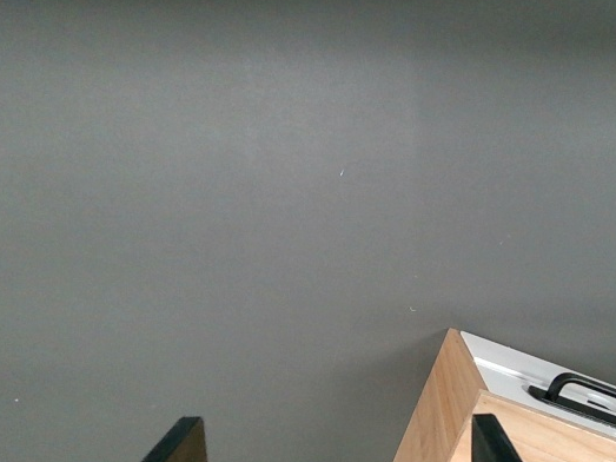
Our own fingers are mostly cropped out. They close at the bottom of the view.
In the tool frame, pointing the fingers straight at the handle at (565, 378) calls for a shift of 21.1 cm right and 7.3 cm down.
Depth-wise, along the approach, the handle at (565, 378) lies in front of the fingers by 29.6 cm.
